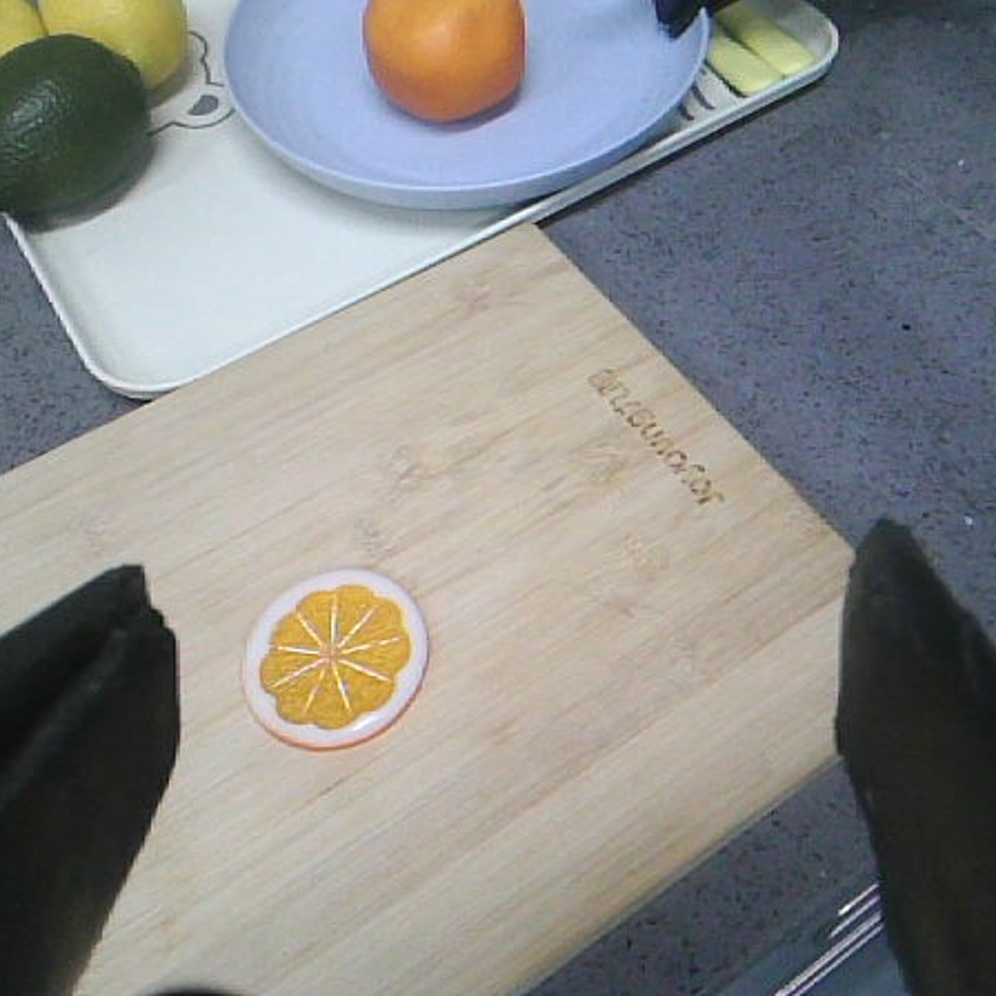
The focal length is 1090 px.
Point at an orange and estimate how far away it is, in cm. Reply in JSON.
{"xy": [445, 23], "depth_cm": 46.2}
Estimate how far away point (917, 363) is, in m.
0.42
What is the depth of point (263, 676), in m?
0.33
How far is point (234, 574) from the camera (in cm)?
35.7
